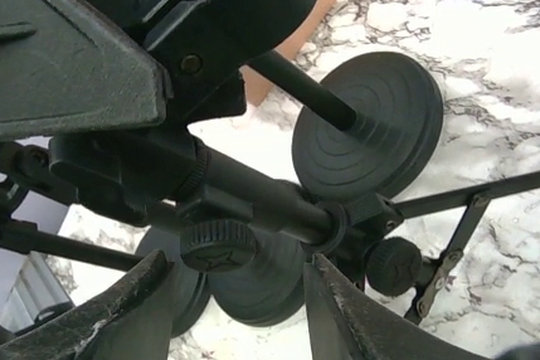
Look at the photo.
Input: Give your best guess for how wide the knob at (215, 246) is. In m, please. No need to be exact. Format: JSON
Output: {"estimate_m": 0.02}
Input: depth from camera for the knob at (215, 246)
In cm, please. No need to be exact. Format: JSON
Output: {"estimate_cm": 14}
